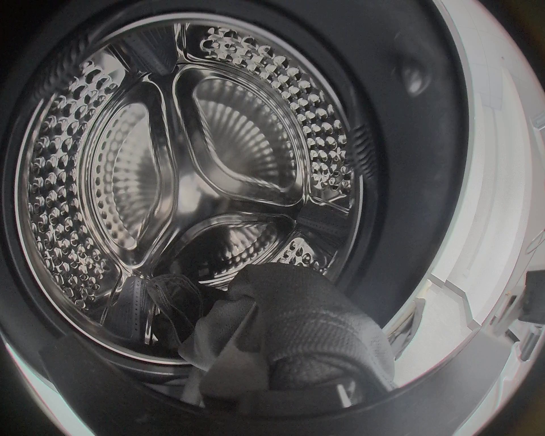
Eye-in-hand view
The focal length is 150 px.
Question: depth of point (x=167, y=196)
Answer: around 22.9 cm

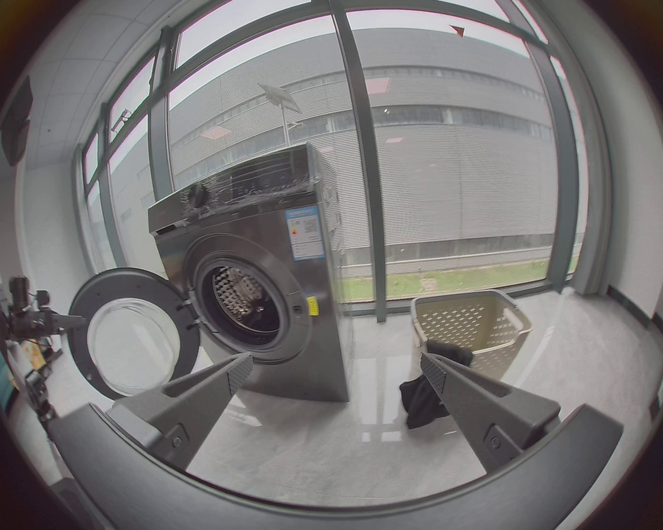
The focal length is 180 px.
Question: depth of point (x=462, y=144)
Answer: around 72.4 cm

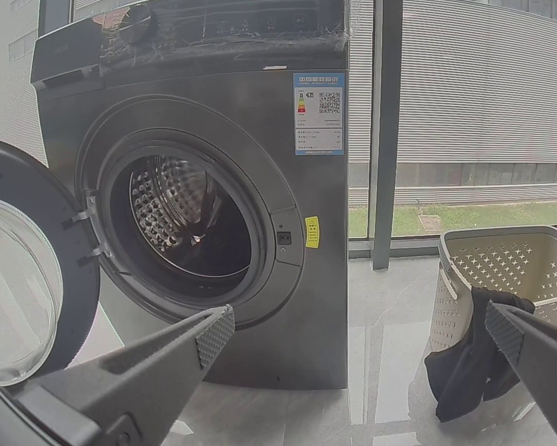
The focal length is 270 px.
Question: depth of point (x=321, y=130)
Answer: around 33.7 cm

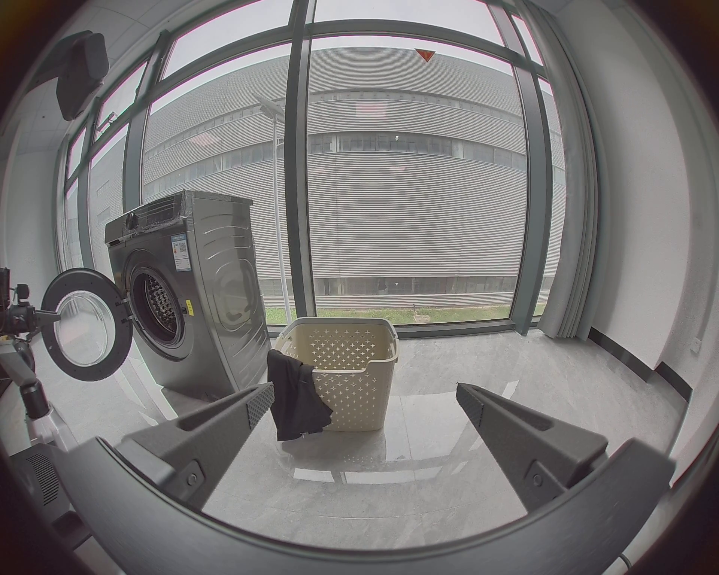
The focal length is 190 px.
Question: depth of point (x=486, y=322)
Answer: around 124.4 cm

